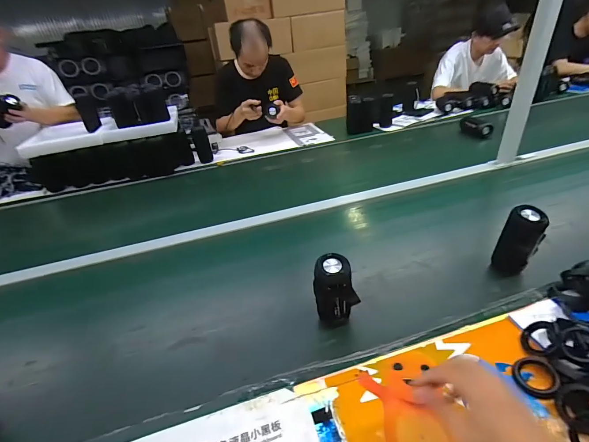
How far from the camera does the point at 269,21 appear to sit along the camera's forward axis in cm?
241.2

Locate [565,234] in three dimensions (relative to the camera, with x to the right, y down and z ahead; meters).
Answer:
(0.757, 0.038, 0.882)

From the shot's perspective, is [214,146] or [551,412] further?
[214,146]

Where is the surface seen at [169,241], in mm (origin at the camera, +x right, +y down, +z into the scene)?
(-552, 89, 1399)

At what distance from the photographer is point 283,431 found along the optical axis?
46.9 cm

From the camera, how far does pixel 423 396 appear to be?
1.282 ft

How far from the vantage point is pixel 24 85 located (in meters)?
1.52

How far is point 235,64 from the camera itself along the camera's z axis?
171.7 centimetres

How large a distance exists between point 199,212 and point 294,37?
1783 millimetres

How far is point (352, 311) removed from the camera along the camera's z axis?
64.8 centimetres

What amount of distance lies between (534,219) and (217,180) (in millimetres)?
1248

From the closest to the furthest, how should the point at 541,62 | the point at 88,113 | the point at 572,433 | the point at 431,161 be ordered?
the point at 572,433, the point at 541,62, the point at 88,113, the point at 431,161

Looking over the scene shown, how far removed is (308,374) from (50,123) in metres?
1.58

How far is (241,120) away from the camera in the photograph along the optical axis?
165.0 centimetres

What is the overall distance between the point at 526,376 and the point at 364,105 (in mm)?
1377

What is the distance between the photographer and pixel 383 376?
52.0 cm

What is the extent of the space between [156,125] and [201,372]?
107.6cm

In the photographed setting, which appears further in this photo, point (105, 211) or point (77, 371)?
point (105, 211)

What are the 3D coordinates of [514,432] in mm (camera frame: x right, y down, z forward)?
(217, 209, 313)

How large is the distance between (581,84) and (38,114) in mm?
2939

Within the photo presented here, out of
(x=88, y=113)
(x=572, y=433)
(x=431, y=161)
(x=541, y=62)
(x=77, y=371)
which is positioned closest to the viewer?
(x=572, y=433)

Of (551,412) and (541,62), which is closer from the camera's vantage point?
(551,412)

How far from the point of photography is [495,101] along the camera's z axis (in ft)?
5.68
